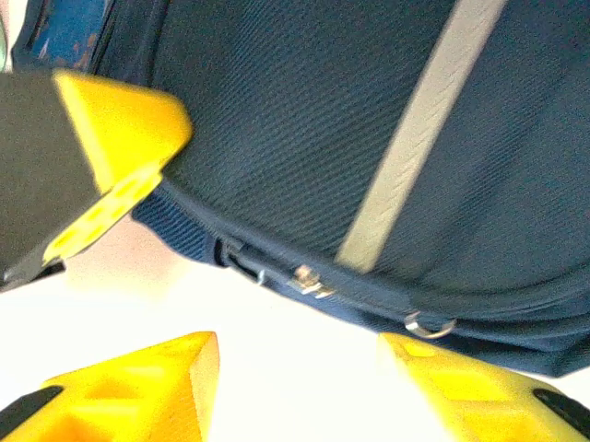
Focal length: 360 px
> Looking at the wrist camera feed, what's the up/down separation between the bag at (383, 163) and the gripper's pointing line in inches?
up 1.6 in
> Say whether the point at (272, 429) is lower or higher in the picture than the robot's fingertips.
lower
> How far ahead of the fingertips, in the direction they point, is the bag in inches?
about 1.3 in
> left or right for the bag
right
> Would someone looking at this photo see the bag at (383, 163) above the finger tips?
yes
